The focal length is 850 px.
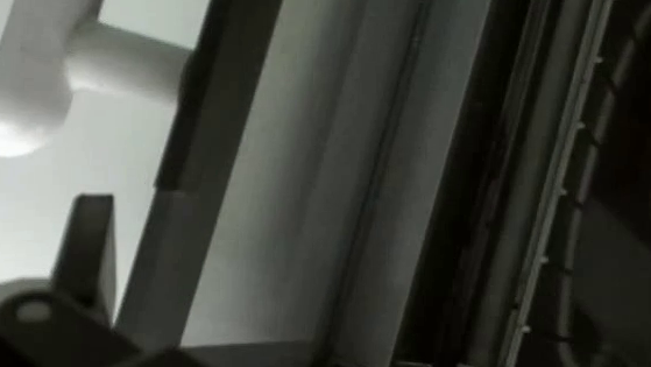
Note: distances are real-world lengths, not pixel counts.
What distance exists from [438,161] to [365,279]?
50mm

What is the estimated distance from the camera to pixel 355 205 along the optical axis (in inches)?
12.72

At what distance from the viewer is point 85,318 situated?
0.11 meters

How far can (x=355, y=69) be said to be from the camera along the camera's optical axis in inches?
12.48

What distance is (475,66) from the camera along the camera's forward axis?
1.073 ft

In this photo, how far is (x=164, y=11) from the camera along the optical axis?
233mm

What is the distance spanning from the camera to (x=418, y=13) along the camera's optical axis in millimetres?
331

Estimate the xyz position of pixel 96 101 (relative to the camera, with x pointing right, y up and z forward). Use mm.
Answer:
(-60, 21, 219)

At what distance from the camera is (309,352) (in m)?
0.31

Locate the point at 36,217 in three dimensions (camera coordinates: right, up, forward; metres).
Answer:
(-0.073, -0.009, 0.210)

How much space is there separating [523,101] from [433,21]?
0.336 ft

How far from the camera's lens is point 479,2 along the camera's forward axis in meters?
0.33

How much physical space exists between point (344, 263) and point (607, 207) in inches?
6.66

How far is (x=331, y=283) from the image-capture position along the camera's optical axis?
1.042 ft

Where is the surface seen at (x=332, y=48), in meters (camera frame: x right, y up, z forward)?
(0.002, 0.048, 0.302)

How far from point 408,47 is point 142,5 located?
0.437 feet
